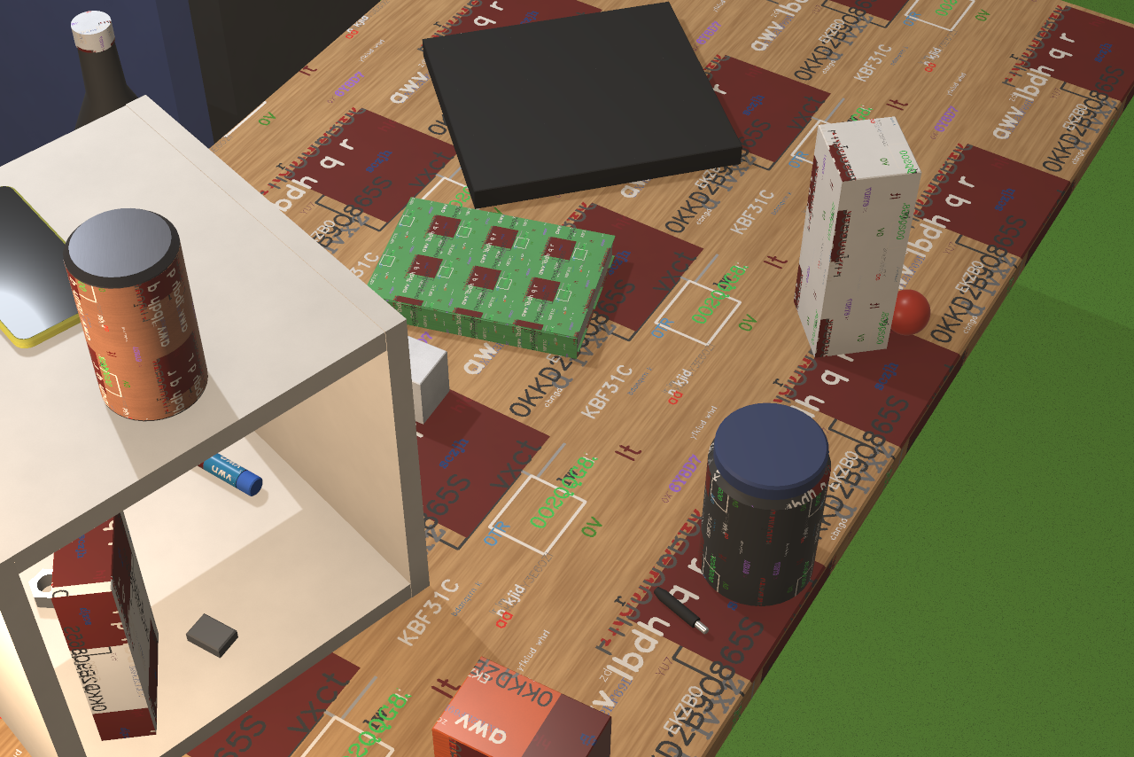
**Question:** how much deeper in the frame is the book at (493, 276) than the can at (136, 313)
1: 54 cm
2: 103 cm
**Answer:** 1

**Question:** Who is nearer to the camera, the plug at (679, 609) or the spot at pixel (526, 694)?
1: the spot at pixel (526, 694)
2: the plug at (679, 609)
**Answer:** 1

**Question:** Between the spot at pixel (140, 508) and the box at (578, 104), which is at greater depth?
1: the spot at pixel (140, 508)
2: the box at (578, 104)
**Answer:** 2

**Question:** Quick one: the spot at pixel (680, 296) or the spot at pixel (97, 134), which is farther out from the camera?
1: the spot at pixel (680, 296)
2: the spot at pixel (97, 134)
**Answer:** 1

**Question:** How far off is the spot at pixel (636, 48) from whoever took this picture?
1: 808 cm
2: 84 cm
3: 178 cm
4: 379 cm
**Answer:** 3

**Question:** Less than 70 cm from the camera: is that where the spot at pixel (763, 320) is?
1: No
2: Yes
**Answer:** 1

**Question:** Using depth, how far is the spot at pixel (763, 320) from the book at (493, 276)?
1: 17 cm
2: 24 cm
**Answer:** 2

